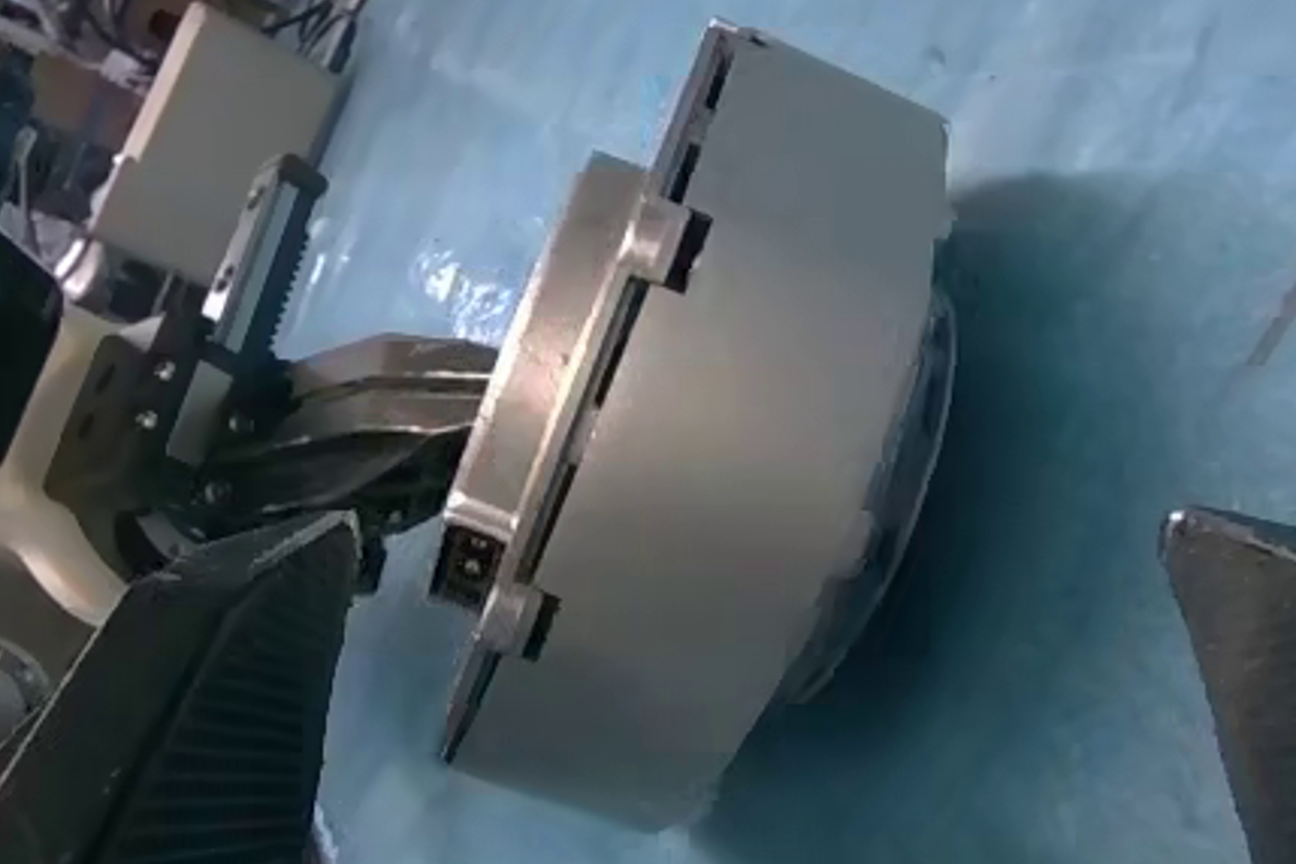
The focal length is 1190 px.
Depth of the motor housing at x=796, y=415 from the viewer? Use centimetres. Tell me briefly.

The range from the camera to the motor housing at x=796, y=415 is 11.7 cm.

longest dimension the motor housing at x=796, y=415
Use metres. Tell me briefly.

At its longest, the motor housing at x=796, y=415 measures roughly 0.087 m.

